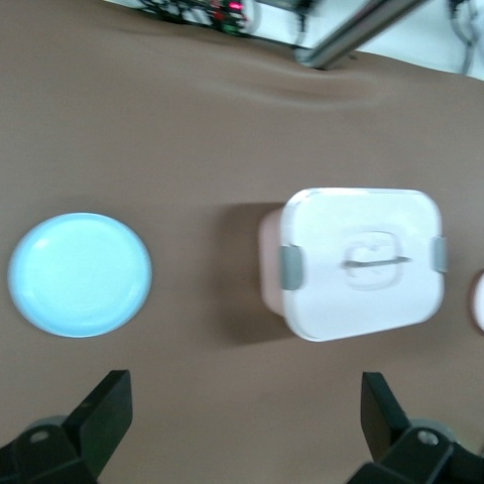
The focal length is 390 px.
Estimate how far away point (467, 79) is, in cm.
98.8
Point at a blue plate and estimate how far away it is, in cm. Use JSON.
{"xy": [80, 274], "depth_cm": 58.9}
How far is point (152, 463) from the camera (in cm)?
64.4
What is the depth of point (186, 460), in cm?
66.9
